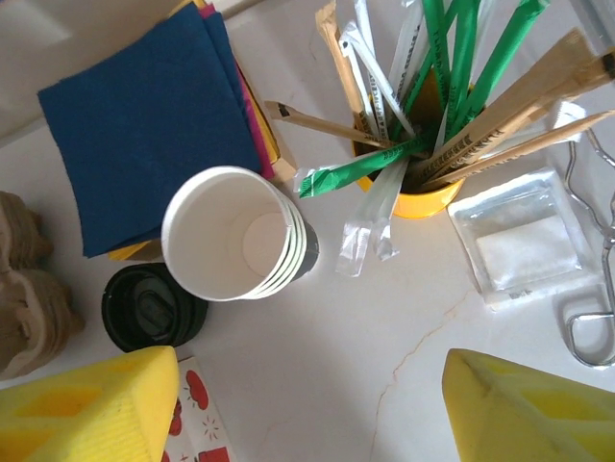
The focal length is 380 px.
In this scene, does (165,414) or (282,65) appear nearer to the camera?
(165,414)

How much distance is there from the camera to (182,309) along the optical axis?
360 mm

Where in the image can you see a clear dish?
(524, 236)

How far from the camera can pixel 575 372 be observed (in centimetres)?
32.1

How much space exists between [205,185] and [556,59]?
208mm

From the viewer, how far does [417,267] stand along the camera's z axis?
36.3 cm

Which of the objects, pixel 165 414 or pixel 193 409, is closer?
pixel 165 414

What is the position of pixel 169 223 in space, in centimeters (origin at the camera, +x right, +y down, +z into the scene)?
(-9.2, -0.5, 25.6)

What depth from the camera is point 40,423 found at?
0.194 feet

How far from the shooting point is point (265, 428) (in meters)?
0.383

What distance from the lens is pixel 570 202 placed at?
13.06 inches

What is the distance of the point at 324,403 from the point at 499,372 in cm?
32.8

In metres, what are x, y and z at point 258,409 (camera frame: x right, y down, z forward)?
(-0.049, 0.184, 0.387)

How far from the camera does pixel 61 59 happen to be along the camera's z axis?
451 millimetres

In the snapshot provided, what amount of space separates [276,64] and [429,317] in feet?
1.035

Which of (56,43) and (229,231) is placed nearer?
(229,231)

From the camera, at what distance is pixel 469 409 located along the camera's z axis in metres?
0.080

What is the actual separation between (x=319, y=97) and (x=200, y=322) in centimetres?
26.9
